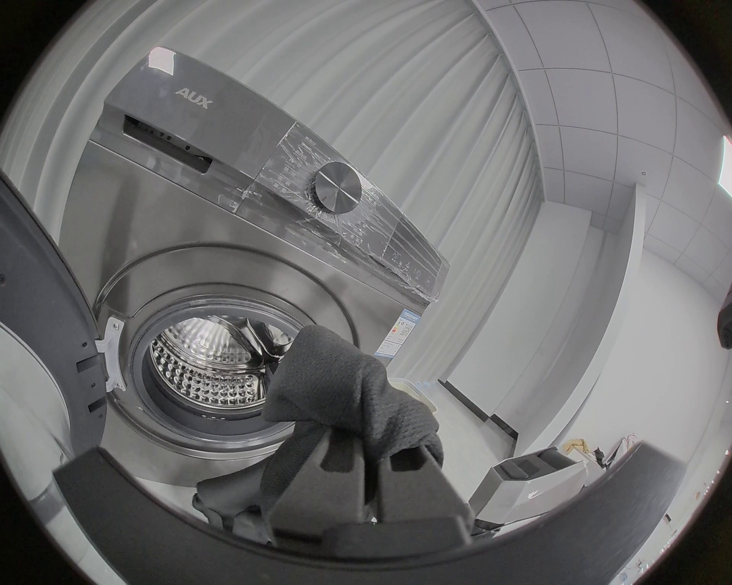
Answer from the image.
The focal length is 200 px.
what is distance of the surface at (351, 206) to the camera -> 22 centimeters
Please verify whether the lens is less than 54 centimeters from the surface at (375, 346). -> Yes
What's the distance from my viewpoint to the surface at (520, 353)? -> 182 centimeters
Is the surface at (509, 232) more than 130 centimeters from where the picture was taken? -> Yes
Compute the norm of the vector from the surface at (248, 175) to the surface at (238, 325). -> 48 centimeters
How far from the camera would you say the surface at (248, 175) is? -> 16 centimeters
